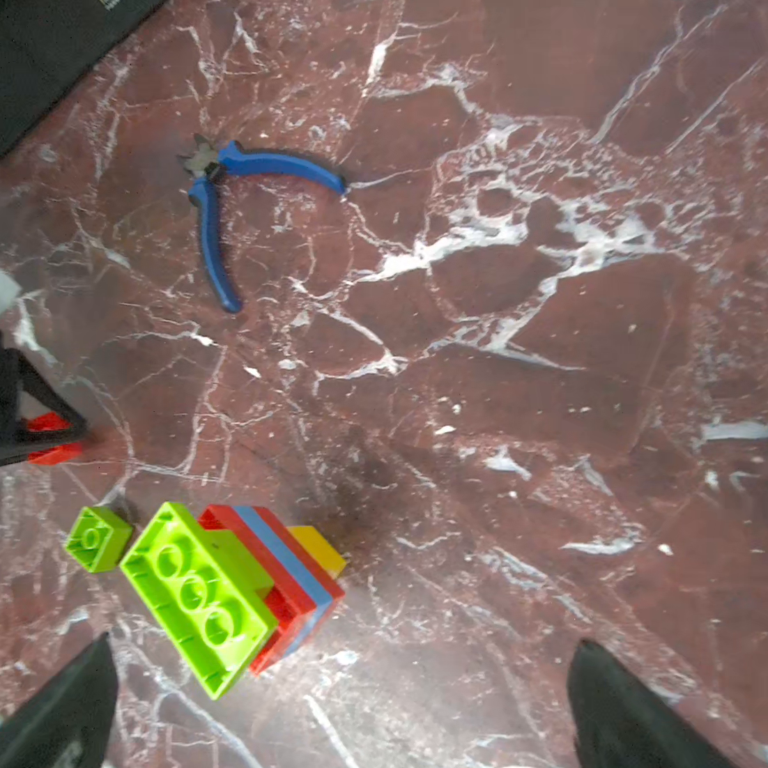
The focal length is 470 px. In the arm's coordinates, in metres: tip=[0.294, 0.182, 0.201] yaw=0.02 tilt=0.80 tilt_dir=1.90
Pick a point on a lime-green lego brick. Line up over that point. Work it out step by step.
Lime-green lego brick: at (194, 572)
Going straight down, the gripper lands at: (441, 588)
Error right in the picture ≈ -0.081 m
Error up in the picture ≈ 0.012 m
Picture right, in the arm's axes = (cos(yaw), sin(yaw)) = (cos(0.02), sin(0.02)) = (1.000, 0.020)
Picture up, in the arm's axes = (-sin(yaw), cos(yaw)) = (-0.020, 1.000)
Move = error right × picture right + error up × picture up = -0.081 × (1.000, 0.020) + 0.012 × (-0.020, 1.000) = (-0.081, 0.010) m
Target = tip + move = (0.294, 0.182) + (-0.081, 0.010) = (0.213, 0.192) m
Length of the move = √((-0.081)² + 0.010²) = 0.082 m
Lined up already (within 0.02 m)? 0.082 ≥ 0.02, so no
